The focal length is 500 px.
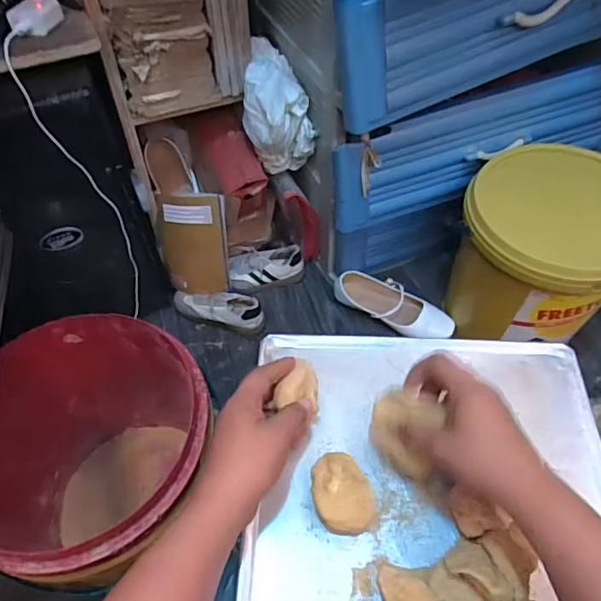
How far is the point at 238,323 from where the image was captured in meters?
0.993

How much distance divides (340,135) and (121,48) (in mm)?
350

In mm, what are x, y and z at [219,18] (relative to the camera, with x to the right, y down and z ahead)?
(-123, -427, 757)

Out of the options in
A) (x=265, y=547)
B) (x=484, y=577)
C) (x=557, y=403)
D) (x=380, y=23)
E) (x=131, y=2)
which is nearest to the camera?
(x=484, y=577)

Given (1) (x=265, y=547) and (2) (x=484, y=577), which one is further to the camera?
(1) (x=265, y=547)

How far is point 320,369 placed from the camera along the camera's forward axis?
51.2cm

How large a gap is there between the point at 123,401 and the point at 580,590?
2.119ft

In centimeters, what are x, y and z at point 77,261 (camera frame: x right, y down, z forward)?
(-38.8, -6.7, 86.8)

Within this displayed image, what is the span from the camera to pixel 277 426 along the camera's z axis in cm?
39.2

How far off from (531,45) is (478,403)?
0.636 m

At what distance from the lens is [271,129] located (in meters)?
0.828

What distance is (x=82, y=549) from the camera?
485mm

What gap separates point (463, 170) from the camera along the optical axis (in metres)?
0.864

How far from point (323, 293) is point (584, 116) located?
1.913ft

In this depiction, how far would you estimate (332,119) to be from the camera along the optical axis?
0.790 metres

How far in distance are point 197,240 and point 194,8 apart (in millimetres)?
393

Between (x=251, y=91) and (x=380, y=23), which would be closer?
(x=380, y=23)

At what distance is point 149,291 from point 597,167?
2.692ft

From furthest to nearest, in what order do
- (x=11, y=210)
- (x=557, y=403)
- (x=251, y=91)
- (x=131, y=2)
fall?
1. (x=251, y=91)
2. (x=11, y=210)
3. (x=131, y=2)
4. (x=557, y=403)

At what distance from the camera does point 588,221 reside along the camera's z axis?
0.763 m

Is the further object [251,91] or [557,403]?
[251,91]

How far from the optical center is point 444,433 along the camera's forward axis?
0.377 metres

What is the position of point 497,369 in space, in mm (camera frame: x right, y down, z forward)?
(203, 71, 514)
